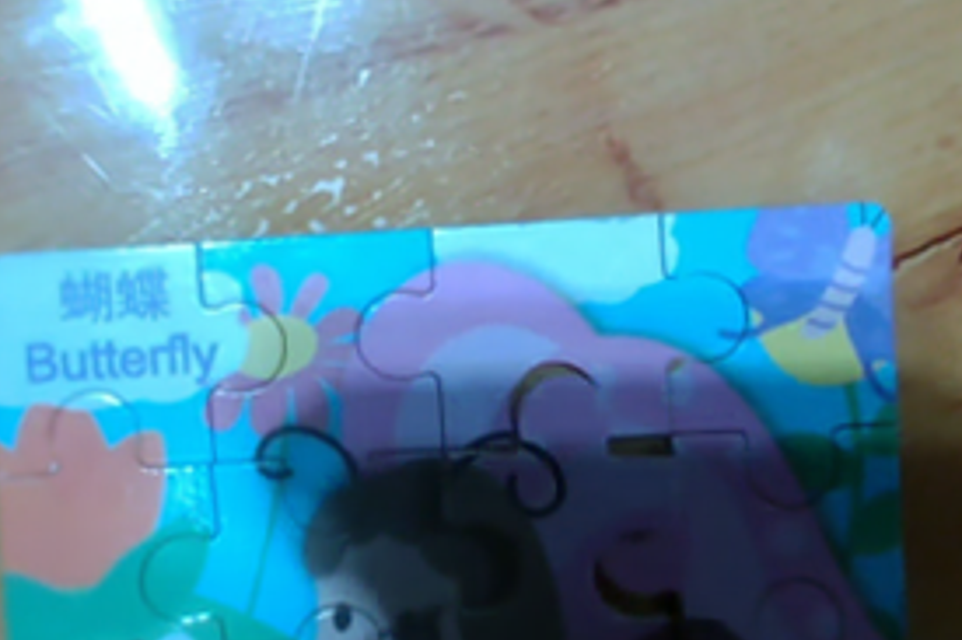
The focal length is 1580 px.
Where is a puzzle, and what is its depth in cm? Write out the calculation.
Pixel: (393, 456)
Edge pixels: (0, 528), (897, 472)
Apparent size = sqrt((897 - 0)^2 + (528 - 472)^2) = 899 px
Actual size ≈ 12.1 cm
Depth = focal length * actual size / apparent size = 1580 * 12.1 / 899 = 21.3 cm
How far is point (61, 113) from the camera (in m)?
0.212
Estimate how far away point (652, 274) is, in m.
0.212
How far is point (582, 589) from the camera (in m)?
0.213
